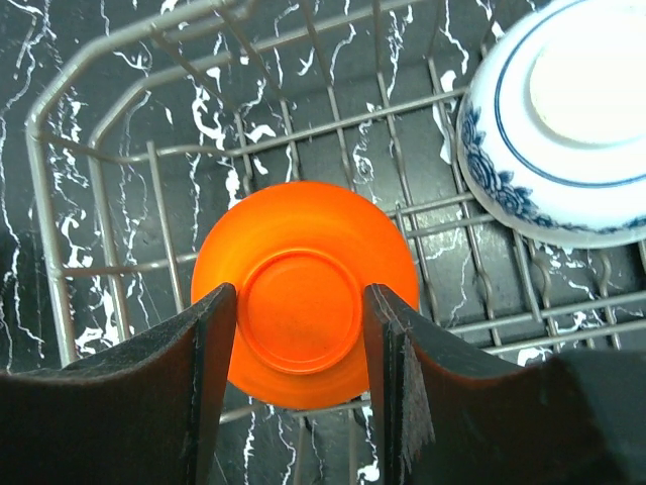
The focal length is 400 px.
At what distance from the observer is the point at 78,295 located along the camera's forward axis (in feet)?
0.834

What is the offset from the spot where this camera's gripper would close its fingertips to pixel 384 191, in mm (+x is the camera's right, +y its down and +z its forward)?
(42, -48, 77)

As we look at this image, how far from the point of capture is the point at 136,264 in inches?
9.77

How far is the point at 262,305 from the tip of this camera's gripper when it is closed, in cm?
1.6

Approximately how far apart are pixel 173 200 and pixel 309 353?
149mm

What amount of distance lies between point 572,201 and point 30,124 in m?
0.218

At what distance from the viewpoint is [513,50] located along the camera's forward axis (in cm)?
16.6

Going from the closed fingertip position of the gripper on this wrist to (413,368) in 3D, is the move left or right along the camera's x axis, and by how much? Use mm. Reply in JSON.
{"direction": "right", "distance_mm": 27}

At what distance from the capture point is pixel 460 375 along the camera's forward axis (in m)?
0.061

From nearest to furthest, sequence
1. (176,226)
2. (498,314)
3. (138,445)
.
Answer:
(138,445) < (498,314) < (176,226)

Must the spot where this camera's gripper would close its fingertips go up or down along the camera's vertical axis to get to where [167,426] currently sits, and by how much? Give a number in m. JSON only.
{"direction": "down", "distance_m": 0.020}

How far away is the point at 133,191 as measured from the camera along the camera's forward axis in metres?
0.250

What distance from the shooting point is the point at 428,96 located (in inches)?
8.76

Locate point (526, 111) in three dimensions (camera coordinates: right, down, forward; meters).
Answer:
(0.080, -0.053, 0.156)

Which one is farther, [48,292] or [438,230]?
[48,292]

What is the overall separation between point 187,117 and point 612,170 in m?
0.222

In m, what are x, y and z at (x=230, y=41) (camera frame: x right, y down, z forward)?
(-0.057, -0.126, 0.243)

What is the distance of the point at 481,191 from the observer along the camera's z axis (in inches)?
7.78

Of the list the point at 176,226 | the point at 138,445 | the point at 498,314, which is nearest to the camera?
the point at 138,445

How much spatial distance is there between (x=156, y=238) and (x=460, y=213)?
0.182 m

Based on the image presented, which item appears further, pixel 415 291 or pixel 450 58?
pixel 450 58

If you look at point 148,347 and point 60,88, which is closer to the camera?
point 148,347

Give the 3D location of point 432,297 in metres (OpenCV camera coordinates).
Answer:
(0.060, 0.028, 0.219)

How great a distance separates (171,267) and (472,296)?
0.576 ft

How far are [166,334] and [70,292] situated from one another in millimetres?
207

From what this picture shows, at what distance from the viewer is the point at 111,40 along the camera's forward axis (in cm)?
15.2

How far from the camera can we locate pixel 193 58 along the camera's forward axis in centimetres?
24.6
